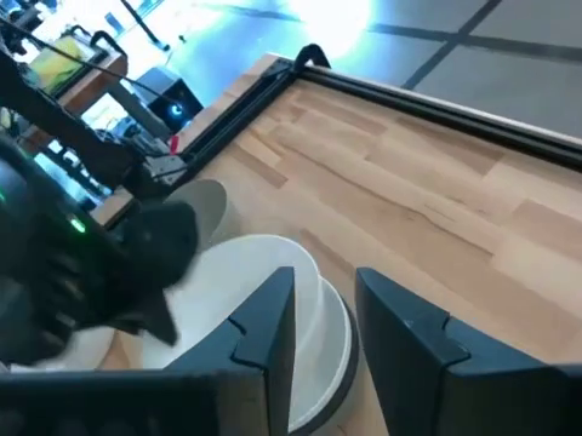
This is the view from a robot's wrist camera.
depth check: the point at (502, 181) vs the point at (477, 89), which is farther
The point at (477, 89).
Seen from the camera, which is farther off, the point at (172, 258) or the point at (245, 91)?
The point at (245, 91).
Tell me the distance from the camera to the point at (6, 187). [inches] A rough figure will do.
8 inches.
